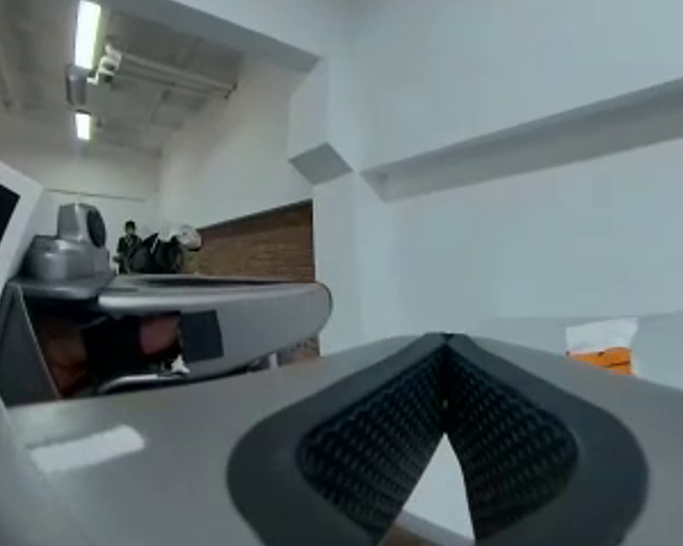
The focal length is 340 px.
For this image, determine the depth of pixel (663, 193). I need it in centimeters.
75.7cm

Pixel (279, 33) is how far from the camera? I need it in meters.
1.485m

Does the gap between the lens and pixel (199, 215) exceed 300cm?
yes

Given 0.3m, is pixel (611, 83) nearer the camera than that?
no

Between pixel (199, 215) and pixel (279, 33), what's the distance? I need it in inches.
113.3in

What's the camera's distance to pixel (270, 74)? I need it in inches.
103.4in

